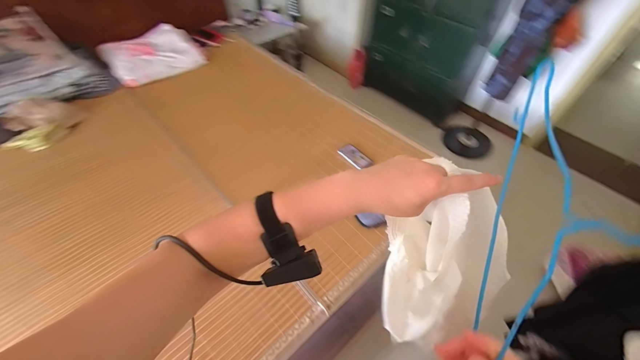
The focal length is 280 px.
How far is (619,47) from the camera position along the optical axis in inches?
56.95

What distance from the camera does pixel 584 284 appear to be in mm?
670

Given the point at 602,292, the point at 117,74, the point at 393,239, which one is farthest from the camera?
the point at 117,74

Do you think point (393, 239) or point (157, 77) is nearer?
point (393, 239)

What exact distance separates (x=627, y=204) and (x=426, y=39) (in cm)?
159.0

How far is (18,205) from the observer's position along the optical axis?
971 mm

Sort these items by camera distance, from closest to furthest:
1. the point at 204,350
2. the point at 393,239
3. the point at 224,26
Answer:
the point at 393,239
the point at 204,350
the point at 224,26

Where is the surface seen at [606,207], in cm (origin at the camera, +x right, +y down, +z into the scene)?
(182.6, 17.5, 177.8)

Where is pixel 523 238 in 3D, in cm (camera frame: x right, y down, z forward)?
(151.1, 43.3, 207.3)

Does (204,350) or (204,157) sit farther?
(204,157)

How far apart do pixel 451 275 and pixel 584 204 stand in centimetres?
216.8

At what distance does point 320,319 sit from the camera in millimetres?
850

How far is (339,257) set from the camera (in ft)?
3.193

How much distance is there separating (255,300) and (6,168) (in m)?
1.049

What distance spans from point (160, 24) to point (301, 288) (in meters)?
1.706

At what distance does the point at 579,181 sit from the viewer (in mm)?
1851

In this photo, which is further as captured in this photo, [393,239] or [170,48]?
[170,48]

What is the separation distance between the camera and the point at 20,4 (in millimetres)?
1165

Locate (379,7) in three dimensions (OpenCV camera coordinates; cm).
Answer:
(41.0, -119.7, 193.8)

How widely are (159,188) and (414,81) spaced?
1.863 metres

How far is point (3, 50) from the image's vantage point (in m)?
1.133

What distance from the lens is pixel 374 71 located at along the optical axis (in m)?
2.252

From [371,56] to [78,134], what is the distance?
188.2cm
